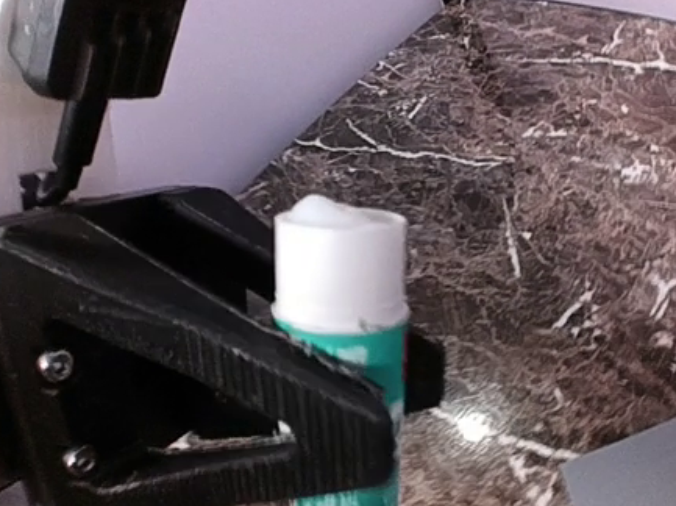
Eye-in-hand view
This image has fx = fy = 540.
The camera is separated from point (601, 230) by 38.5 cm.
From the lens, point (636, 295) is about 33.9 cm away.
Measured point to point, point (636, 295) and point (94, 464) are 35.8 cm apart.
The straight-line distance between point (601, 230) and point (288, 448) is 37.5 cm.
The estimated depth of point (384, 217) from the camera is 8.5 cm.
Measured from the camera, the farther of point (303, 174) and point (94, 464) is point (303, 174).
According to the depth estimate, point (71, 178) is 12.0 cm from the camera.
